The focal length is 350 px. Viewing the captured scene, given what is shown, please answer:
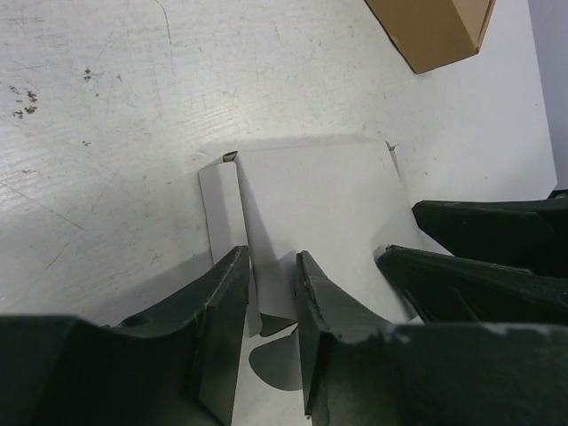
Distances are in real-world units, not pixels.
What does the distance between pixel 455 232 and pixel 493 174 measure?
0.238 m

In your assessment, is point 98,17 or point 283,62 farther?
point 283,62

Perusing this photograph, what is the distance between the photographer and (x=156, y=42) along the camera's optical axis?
15.9 centimetres

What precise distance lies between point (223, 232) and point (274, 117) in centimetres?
7.9

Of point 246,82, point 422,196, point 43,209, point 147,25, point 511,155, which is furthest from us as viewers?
point 511,155

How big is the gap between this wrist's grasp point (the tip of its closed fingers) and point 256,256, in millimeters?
9

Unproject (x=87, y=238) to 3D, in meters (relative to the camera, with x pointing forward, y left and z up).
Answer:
(0.139, 0.078, -0.009)

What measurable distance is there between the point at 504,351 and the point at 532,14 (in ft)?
2.325

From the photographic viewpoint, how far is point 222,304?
3.66 inches

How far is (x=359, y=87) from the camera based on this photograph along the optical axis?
0.249m

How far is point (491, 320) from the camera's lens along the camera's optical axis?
149 millimetres

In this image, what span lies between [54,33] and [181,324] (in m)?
0.132

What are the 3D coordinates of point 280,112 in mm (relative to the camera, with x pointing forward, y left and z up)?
(203, 1, 61)

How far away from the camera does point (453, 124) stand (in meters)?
0.335

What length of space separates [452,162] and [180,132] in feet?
0.882

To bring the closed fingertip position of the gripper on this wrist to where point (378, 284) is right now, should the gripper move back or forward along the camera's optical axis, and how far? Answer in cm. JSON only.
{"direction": "forward", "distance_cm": 2.9}

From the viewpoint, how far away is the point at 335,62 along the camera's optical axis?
23.4 centimetres

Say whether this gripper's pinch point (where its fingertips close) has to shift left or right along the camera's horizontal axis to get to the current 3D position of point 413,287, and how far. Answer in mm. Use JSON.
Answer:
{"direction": "right", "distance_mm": 70}

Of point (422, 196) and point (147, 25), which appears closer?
point (147, 25)

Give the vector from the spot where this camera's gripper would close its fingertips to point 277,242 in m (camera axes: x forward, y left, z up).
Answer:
(0.004, -0.003, 0.006)

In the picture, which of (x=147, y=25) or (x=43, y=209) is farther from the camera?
(x=147, y=25)

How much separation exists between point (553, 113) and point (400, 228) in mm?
553

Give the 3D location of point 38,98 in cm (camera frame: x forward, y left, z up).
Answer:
(13.0, 9.2, 4.5)

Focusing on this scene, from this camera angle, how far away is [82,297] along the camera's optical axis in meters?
0.137

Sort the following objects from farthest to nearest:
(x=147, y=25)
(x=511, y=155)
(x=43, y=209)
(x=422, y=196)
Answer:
1. (x=511, y=155)
2. (x=422, y=196)
3. (x=147, y=25)
4. (x=43, y=209)

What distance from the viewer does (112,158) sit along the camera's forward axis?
146 millimetres

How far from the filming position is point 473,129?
36.5 centimetres
